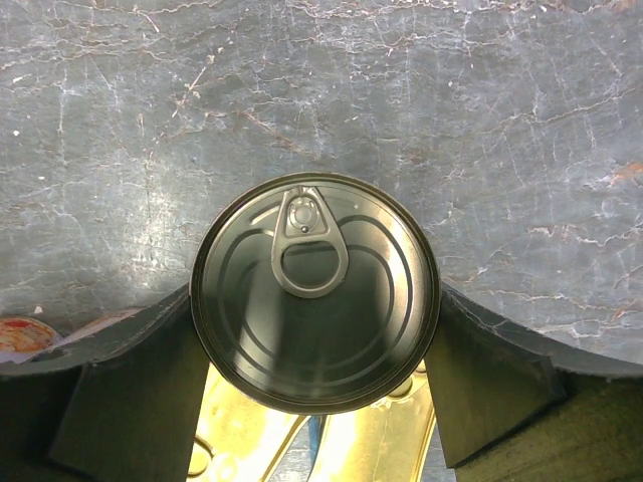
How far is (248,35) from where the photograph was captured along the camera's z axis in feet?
0.683

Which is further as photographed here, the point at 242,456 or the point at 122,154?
the point at 122,154

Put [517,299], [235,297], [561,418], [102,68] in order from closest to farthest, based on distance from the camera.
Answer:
[561,418] < [235,297] < [102,68] < [517,299]

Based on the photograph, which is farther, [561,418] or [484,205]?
[484,205]

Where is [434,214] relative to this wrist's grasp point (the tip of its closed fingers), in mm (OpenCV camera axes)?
(67, -33, 77)

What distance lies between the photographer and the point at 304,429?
235mm

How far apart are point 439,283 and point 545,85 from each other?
0.583ft

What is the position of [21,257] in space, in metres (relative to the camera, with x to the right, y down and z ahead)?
(-0.165, 0.008, 0.213)

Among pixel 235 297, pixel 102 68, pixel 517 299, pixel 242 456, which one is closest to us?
pixel 235 297

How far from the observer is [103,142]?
0.686 feet

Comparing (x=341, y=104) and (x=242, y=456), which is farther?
(x=341, y=104)

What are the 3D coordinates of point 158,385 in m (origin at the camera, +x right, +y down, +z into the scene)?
(-0.038, 0.033, 0.090)

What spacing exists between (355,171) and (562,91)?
12.9cm

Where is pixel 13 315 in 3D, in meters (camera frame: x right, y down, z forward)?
(-0.171, 0.041, 0.216)

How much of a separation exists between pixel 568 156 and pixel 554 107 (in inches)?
1.15

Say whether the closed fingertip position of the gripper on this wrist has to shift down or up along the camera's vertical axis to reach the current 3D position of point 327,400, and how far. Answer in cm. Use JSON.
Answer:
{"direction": "down", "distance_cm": 2.8}

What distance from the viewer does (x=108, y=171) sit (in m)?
0.211

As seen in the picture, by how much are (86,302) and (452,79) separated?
0.789 ft

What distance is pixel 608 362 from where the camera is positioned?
7.2 centimetres

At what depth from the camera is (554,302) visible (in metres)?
0.238

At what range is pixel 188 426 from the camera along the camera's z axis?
11.1 cm

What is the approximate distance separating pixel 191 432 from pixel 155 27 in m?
0.198

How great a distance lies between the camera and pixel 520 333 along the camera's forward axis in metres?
0.090

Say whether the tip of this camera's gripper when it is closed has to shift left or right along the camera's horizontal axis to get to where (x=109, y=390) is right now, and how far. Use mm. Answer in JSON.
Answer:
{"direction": "left", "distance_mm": 36}

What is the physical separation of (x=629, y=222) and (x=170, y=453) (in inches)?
10.71

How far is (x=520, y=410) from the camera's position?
0.240 ft

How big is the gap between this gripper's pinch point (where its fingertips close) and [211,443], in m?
0.098
